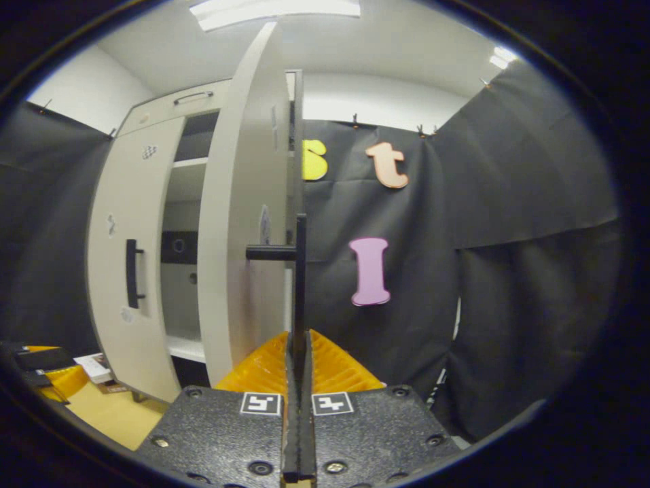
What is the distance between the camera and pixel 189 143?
45.0cm

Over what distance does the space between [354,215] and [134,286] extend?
83.1 cm

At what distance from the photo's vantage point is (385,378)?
901mm

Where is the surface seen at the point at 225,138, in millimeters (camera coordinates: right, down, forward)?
(-48, -61, 89)

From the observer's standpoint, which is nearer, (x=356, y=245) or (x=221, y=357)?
(x=221, y=357)

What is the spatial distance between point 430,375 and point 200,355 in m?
1.146

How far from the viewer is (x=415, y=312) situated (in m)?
0.906

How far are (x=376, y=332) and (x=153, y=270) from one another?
90.4 cm

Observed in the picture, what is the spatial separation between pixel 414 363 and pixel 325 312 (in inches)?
23.44

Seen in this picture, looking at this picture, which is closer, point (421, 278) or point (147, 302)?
point (147, 302)

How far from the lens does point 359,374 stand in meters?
0.081

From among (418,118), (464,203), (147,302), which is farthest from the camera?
(418,118)

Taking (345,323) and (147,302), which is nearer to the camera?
(147,302)

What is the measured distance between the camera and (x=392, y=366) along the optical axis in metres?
0.900

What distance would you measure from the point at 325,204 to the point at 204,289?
87.4 cm

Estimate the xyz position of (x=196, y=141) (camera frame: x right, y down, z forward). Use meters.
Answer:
(-0.333, -0.320, 0.451)

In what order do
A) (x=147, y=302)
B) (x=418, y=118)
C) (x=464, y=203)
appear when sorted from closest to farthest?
(x=147, y=302) → (x=464, y=203) → (x=418, y=118)

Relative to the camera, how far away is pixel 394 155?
0.957 meters

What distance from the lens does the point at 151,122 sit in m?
0.334

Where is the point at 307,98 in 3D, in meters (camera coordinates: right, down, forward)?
(-0.064, -0.949, 0.992)

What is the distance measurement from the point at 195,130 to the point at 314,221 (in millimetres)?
616

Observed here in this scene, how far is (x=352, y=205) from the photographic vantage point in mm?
924

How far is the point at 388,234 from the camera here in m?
0.922
